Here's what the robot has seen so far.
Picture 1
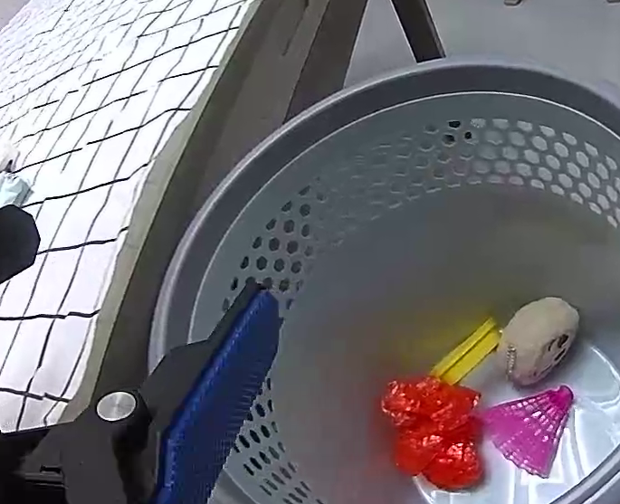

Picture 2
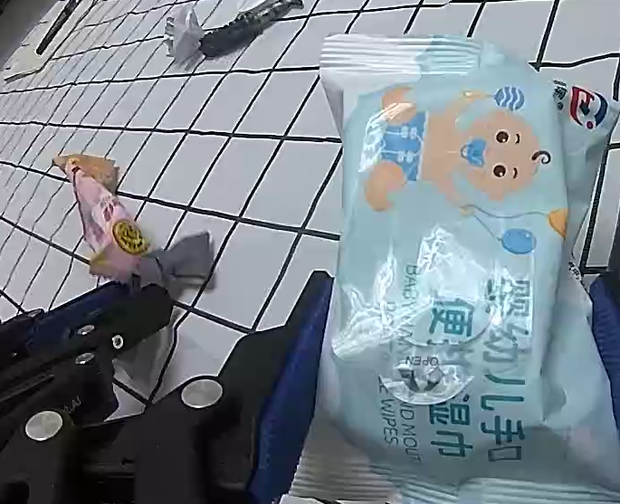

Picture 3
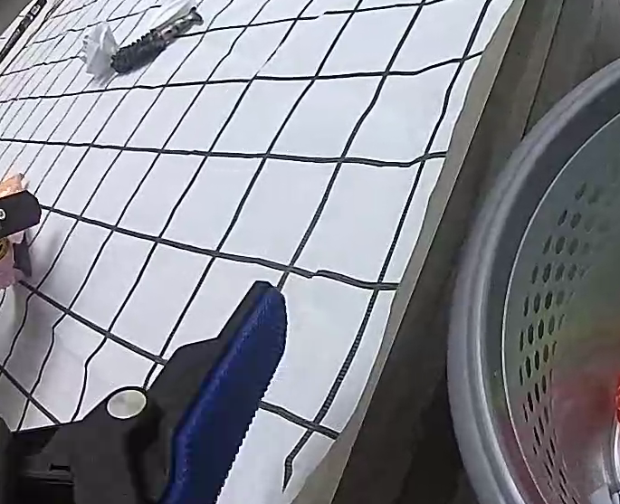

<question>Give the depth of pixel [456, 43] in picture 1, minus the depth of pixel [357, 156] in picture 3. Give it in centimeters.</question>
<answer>129.2 centimeters</answer>
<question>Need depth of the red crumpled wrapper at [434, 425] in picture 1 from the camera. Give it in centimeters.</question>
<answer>~39.7 centimeters</answer>
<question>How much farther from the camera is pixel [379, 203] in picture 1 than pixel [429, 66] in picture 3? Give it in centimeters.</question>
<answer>15.2 centimeters</answer>
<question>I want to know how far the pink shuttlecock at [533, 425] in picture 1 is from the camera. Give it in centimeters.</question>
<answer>~39.4 centimeters</answer>
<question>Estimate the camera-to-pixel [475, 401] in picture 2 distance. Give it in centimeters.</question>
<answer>~9.0 centimeters</answer>
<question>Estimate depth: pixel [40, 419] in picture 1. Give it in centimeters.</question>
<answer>~23.8 centimeters</answer>
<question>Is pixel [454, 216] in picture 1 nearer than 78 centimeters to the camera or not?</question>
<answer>yes</answer>
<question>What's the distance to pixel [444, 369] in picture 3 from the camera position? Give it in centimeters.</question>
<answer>~18.5 centimeters</answer>
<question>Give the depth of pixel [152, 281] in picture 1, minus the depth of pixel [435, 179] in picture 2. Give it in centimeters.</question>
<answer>18.8 centimeters</answer>
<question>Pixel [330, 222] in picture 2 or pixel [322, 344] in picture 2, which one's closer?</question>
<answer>pixel [322, 344] in picture 2</answer>
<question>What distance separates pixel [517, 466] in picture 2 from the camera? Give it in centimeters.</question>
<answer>~9.4 centimeters</answer>
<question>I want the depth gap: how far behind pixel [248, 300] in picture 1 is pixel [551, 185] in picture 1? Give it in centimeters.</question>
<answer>~19.2 centimeters</answer>
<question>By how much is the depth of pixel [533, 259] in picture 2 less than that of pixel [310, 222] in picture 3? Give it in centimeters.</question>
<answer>10.7 centimeters</answer>
